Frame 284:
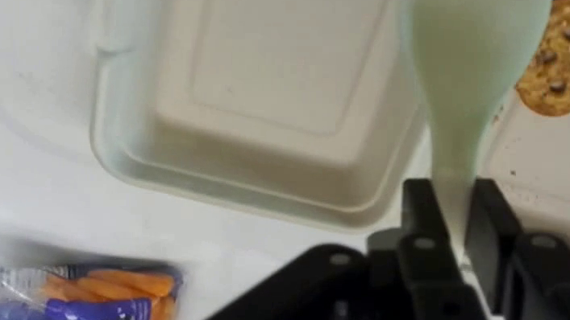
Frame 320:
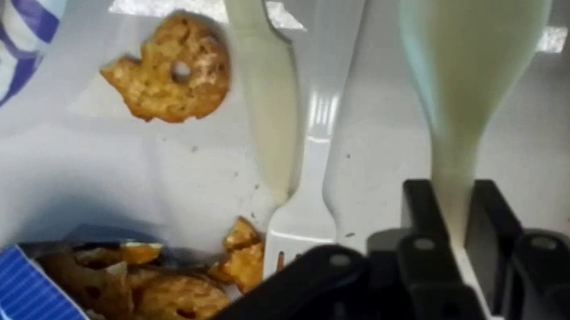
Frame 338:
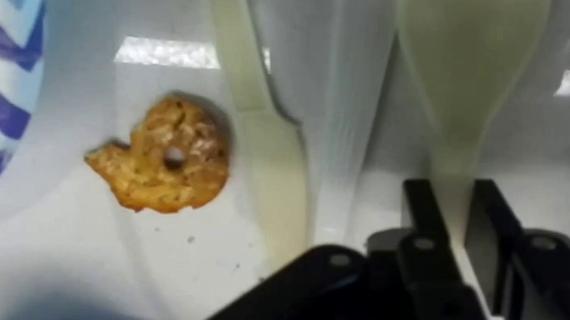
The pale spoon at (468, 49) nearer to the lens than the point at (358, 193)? Yes.
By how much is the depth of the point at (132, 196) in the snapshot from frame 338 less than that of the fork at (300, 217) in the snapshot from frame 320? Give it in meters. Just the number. 0.044
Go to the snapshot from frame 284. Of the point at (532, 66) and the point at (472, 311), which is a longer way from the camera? point at (532, 66)
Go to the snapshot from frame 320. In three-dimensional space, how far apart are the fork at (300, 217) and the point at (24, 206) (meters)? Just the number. 0.106
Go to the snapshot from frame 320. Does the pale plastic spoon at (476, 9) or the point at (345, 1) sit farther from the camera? point at (345, 1)
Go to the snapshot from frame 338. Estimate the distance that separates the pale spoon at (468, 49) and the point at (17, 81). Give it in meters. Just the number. 0.105
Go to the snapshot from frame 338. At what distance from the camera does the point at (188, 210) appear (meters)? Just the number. 0.187
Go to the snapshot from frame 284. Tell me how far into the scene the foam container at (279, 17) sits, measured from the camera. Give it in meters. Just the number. 0.268
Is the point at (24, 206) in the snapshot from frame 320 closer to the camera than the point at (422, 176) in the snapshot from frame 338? No.
